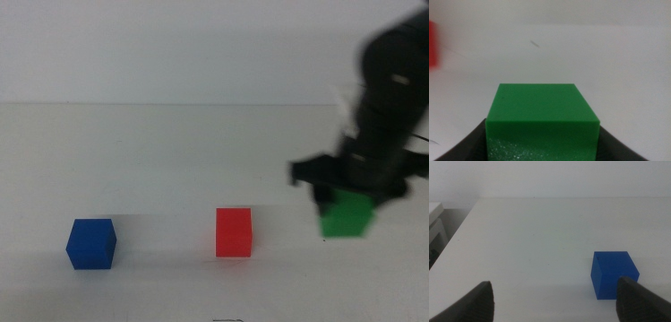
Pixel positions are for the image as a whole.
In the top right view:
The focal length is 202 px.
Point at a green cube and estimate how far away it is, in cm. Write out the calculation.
Position in the image: (542, 121)
Edge pixels: (485, 122), (599, 122)
Span in pixels = 599 − 485 = 114 px
Real span ≈ 5.8 cm
Depth = focal length × real span / span in pixels = 202 × 5.8 / 114 = 10.3 cm
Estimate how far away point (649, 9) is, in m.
0.237
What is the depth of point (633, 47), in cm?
24.4
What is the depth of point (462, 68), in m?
0.241
